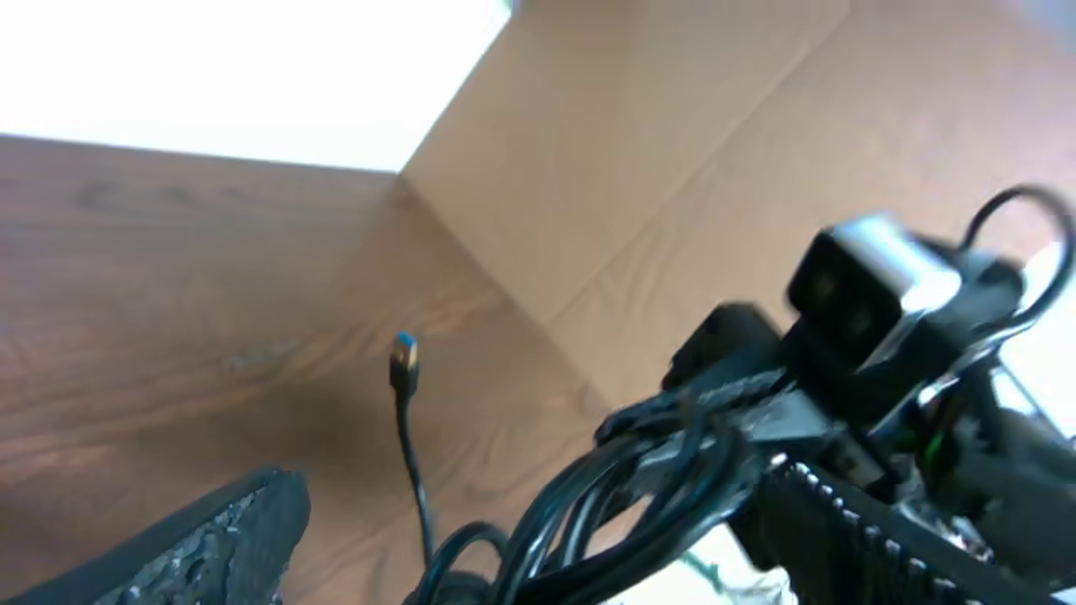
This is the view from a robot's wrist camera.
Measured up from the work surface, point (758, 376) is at 0.36 m.
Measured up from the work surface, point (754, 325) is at 0.37 m.
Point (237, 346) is 0.00 m above the work surface.
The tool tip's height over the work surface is 0.35 m.
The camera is 0.41 m above the work surface.
